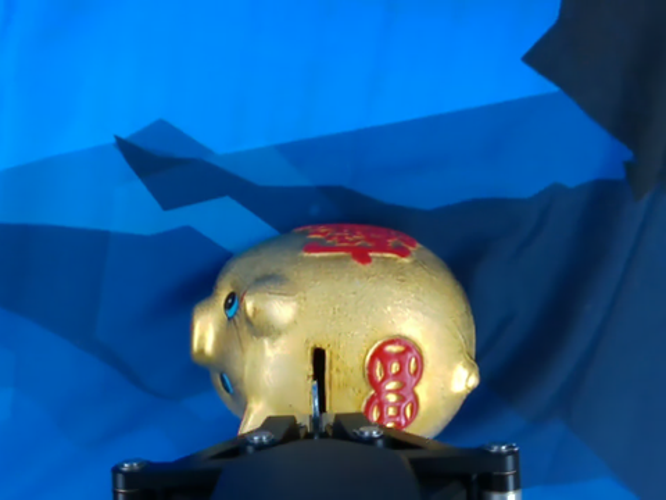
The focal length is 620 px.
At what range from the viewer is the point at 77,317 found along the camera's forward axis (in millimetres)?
385

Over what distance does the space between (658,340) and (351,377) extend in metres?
0.247

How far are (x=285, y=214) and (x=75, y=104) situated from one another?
0.137m

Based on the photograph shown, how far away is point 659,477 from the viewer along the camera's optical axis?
0.447 metres

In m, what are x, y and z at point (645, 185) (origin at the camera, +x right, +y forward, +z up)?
(0.193, 0.393, 0.040)

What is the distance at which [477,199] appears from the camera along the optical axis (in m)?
0.385

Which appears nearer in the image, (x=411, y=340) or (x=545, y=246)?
(x=411, y=340)

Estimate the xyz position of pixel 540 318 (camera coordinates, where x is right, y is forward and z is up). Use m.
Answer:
(0.133, 0.405, -0.044)

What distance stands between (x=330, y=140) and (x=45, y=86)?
0.550 ft

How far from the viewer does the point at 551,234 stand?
395mm

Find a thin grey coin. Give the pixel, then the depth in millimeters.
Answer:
[315,399], 284 millimeters

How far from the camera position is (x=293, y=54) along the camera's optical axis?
0.356 metres

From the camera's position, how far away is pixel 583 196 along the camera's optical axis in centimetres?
39.2

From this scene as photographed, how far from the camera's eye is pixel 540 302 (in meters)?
0.403

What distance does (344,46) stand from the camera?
357mm

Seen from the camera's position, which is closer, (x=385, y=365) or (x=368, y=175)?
(x=385, y=365)

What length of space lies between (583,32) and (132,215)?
0.285 m
